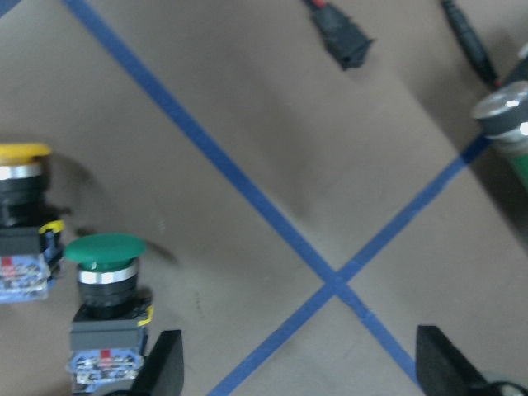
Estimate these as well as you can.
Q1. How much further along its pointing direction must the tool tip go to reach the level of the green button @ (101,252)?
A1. ~3.0 cm

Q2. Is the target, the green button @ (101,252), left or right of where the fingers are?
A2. Left

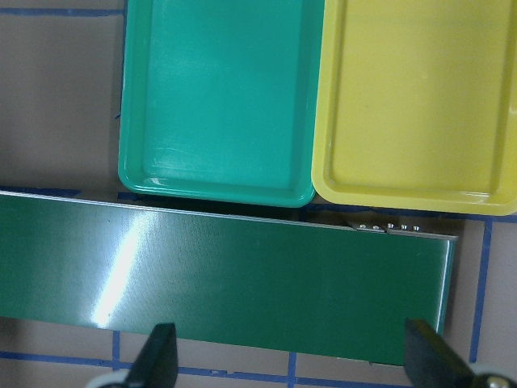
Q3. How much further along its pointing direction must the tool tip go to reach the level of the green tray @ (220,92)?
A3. ~34.3 cm

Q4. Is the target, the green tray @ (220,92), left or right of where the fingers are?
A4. Left

